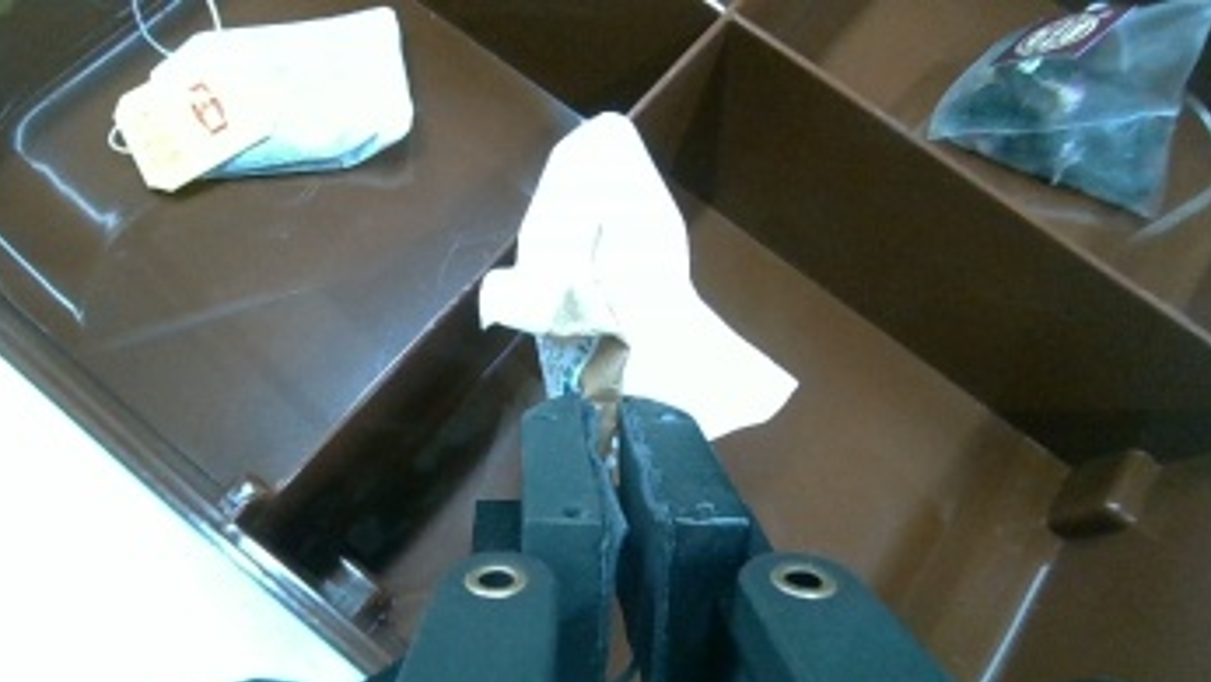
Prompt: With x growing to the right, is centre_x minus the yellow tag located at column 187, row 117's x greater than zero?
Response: yes

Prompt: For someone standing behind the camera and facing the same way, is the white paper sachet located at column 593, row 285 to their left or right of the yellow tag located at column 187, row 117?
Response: right

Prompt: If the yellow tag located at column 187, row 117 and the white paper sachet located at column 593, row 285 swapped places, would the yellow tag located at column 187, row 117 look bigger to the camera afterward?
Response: yes

